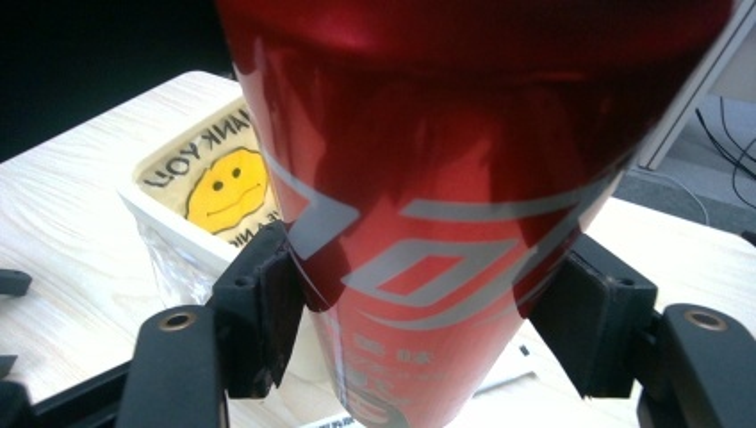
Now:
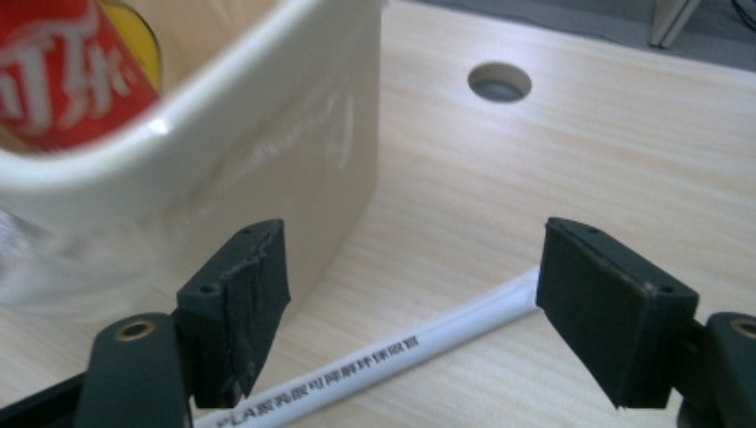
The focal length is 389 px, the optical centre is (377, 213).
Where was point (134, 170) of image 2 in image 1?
moved
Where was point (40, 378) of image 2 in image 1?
hidden
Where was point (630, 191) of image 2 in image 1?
hidden
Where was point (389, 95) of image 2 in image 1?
hidden
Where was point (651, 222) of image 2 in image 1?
hidden
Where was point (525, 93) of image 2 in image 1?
hidden
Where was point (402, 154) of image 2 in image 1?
hidden
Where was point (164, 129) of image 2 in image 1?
moved
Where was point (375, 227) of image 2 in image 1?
hidden
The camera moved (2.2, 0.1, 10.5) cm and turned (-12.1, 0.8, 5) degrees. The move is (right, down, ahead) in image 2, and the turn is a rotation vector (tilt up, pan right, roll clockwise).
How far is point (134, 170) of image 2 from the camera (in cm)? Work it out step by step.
In image 1: it moved, so can't triangulate
Depth ≈ 8.2 cm
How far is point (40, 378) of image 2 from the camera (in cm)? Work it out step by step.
In image 1: hidden, so can't triangulate
Depth ≈ 20.0 cm
